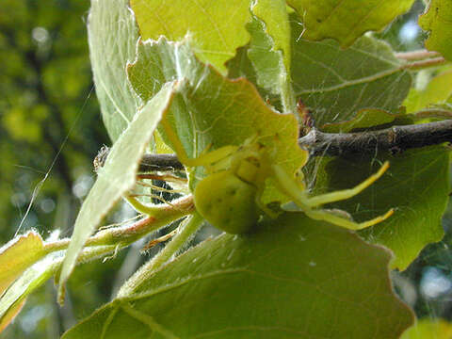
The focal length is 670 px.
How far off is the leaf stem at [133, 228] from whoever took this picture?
8.5 centimetres.
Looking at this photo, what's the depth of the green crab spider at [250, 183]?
7.5 centimetres.
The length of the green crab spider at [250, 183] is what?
2.4 centimetres.
